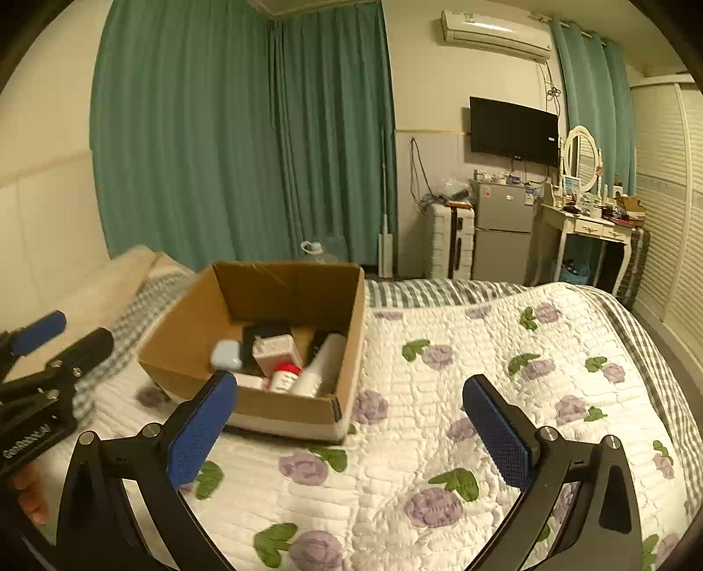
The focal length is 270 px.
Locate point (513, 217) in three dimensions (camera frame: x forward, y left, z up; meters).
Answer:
(1.434, -1.021, 0.488)

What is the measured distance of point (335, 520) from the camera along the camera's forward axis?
0.568ft

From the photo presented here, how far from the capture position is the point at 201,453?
0.225 ft

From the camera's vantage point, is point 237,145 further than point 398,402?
Yes

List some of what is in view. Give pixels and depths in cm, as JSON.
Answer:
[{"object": "floral quilt", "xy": [439, 392], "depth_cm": 29.8}, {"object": "red-capped bottle", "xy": [284, 376], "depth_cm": 28.7}]

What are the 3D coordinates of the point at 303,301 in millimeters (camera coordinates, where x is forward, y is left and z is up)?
(372, 65, -8)

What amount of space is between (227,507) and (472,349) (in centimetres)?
34.5

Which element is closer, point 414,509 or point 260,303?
point 414,509

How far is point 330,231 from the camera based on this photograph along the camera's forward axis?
2.21 metres

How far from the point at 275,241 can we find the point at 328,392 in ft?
6.35

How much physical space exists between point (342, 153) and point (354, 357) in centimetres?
202.0

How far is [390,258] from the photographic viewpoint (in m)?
2.17

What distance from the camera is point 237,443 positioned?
0.775ft

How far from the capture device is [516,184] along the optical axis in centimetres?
138.2

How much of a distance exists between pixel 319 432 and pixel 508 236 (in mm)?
1706

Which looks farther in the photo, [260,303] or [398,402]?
[260,303]

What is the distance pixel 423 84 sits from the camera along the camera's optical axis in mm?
1499

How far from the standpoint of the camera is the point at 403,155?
179.0 cm
